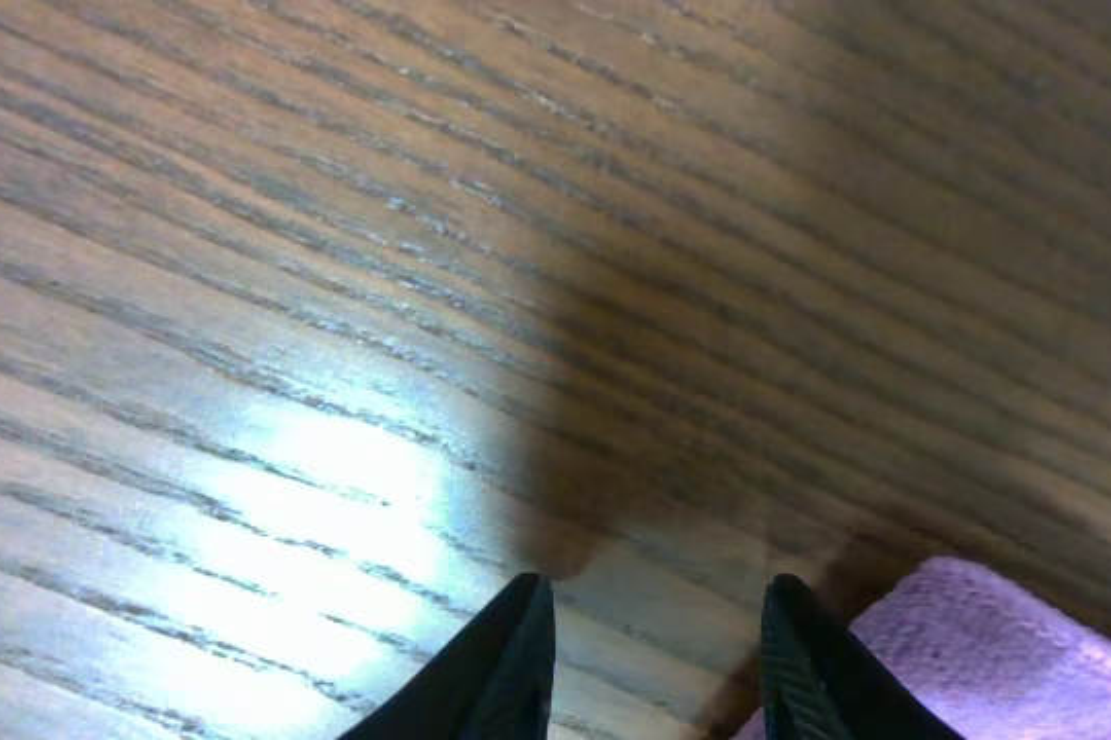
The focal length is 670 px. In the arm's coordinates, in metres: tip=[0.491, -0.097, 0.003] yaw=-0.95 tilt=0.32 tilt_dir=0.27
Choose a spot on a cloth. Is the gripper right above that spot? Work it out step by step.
Cloth: at (1019, 675)
Where the gripper would land: (638, 574)
Gap right in the image: about 0.060 m
Gap up in the image: about -0.014 m
Image right, in the arm's axes = (cos(yaw), sin(yaw)) = (cos(-0.95), sin(-0.95)) = (0.582, -0.813)
Image up, in the arm's axes = (-sin(yaw), cos(yaw)) = (0.813, 0.582)
Move = gap right * image right + gap up * image up = 0.060 * (0.582, -0.813) + (-0.014) * (0.813, 0.582) = (0.024, -0.057) m
Goal = tip + move = (0.491, -0.097) + (0.024, -0.057) = (0.515, -0.154) m
Distance to move = sqrt(0.024^2 + (-0.057)^2) = 0.062 m
Lined up (within 0.02 m)? 0.062 >= 0.02, so no
